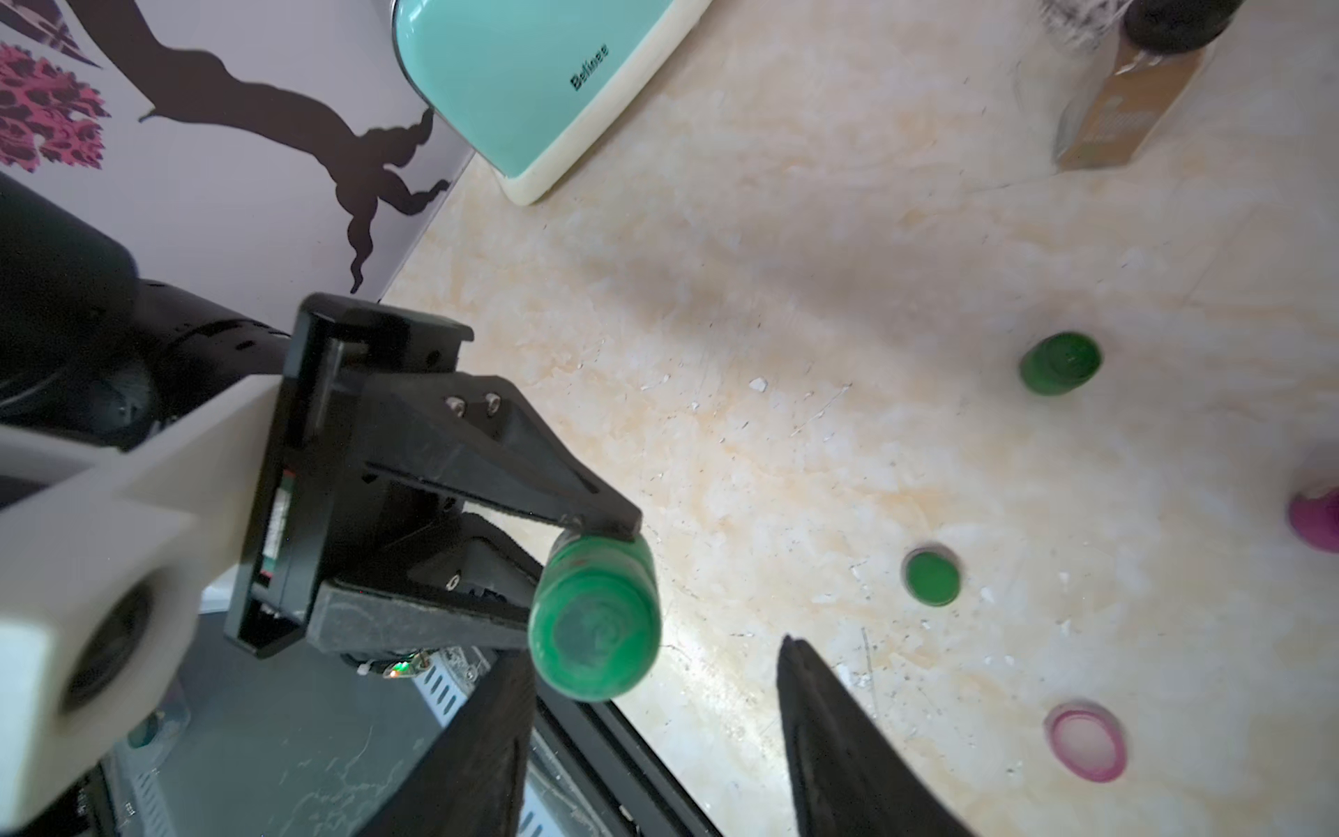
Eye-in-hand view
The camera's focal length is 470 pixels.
Set the gripper width for the lid: how wide is it (cm)? Just the number.
3.3
